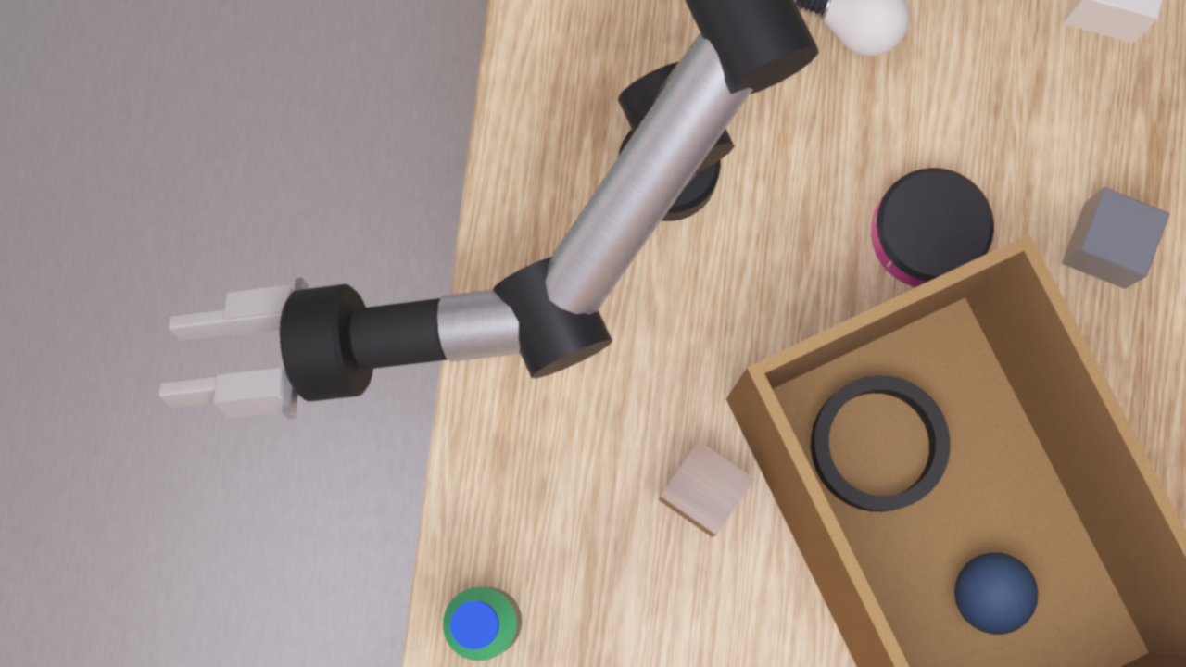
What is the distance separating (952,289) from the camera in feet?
3.49

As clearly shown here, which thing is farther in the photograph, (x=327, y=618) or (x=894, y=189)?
(x=327, y=618)

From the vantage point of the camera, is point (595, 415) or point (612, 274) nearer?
point (612, 274)

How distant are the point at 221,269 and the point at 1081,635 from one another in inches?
45.28

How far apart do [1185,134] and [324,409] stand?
3.467ft

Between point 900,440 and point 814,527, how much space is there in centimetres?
16.1

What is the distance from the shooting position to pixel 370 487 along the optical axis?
1.90 meters

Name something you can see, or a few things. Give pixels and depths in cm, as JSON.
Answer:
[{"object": "block", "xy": [706, 489], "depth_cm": 112.7}, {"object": "bottle", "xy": [482, 622], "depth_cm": 102.2}]

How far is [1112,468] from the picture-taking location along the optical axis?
1053mm

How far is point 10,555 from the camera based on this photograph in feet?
6.18

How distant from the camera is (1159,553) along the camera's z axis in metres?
1.04

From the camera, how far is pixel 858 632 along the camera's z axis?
1.07m

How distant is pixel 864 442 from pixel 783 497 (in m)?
0.09

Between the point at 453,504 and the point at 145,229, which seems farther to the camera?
the point at 145,229

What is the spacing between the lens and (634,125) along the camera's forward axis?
42.23 inches

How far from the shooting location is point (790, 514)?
1.13 m

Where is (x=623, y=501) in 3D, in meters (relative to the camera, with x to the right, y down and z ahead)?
(0.022, 0.122, 1.173)

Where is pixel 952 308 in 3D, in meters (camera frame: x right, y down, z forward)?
(0.264, -0.018, 1.192)
